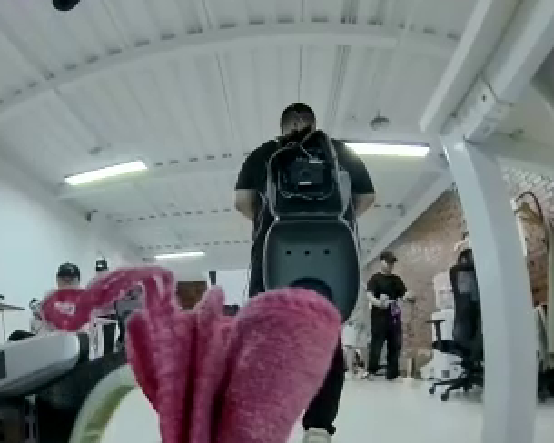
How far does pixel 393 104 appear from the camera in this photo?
3.085 m

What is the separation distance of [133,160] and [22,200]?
183.2cm

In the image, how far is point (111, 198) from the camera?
4.292 metres

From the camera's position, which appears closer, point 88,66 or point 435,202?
point 88,66

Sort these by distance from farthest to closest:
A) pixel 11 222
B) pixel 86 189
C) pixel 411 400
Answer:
pixel 86 189 > pixel 11 222 > pixel 411 400

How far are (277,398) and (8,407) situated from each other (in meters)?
0.195

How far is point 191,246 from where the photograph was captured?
6.182 meters

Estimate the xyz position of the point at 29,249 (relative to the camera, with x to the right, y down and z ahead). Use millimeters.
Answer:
(-3385, 168, 2882)

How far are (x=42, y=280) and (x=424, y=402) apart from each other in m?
4.791

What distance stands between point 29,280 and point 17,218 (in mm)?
889

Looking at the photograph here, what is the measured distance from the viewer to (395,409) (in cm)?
160.5

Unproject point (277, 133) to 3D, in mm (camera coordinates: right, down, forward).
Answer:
(17, -1073, 3471)

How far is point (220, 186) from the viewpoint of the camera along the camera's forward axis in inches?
172.81

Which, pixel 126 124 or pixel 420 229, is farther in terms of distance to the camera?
pixel 420 229

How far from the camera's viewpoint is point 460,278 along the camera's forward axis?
6.480ft

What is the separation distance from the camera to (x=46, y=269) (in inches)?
122.87

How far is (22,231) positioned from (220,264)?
458.5 centimetres

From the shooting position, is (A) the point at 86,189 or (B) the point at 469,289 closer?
(B) the point at 469,289

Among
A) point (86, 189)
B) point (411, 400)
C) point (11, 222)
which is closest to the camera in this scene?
point (411, 400)

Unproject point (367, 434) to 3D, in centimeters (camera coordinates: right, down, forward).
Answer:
(51.3, 100.9, 109.5)

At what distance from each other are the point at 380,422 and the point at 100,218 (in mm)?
5428

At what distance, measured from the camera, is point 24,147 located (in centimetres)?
279.4

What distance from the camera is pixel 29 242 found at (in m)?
2.903
